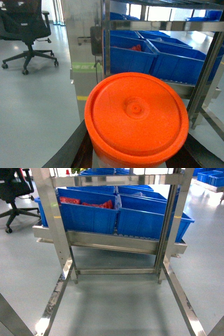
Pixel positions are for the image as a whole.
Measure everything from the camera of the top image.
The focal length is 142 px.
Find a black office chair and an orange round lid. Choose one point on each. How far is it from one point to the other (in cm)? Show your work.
Black office chair: pixel (24, 31), depth: about 143.9 cm
Orange round lid: pixel (136, 115), depth: about 6.6 cm
Offset in the image plane: about 109.9 cm
Depth offset = 143.9 - 6.6 = 137.3 cm
Distance = sqrt(offset in the image plane^2 + depth offset^2) = sqrt(109.9^2 + 137.3^2) = 175.9 cm
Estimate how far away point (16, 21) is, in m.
1.42
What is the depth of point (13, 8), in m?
1.39
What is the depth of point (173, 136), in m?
0.06
